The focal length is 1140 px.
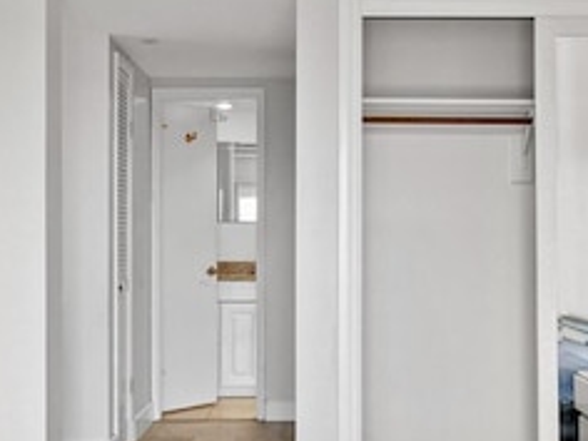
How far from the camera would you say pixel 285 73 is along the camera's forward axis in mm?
6923

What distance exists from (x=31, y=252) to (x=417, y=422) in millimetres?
1870

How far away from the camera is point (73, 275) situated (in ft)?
19.2

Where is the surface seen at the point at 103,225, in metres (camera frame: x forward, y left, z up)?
(5.83, 0.96, -0.02)

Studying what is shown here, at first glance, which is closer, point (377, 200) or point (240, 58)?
point (377, 200)

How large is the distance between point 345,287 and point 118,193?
1.88 m

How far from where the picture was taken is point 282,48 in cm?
624

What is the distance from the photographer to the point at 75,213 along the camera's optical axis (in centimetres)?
586

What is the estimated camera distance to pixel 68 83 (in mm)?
5843

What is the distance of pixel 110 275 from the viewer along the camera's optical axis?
19.2 ft

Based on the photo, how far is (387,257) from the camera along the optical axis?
5.17 meters

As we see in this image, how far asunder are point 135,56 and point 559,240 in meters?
2.86

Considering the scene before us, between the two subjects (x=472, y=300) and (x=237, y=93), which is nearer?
(x=472, y=300)

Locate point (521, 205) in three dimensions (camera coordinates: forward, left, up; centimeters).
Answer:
(515, -104, 7)

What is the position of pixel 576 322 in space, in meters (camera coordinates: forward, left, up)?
(4.58, -1.14, -0.41)

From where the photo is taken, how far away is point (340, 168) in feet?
15.2

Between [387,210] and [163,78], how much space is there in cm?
246

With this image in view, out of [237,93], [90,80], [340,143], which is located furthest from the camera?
[237,93]

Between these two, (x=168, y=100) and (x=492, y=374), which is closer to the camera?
(x=492, y=374)

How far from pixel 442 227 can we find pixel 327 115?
868mm

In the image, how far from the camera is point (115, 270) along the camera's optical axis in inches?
234

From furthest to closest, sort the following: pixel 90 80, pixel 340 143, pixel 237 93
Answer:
pixel 237 93
pixel 90 80
pixel 340 143

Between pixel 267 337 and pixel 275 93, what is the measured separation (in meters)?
1.52
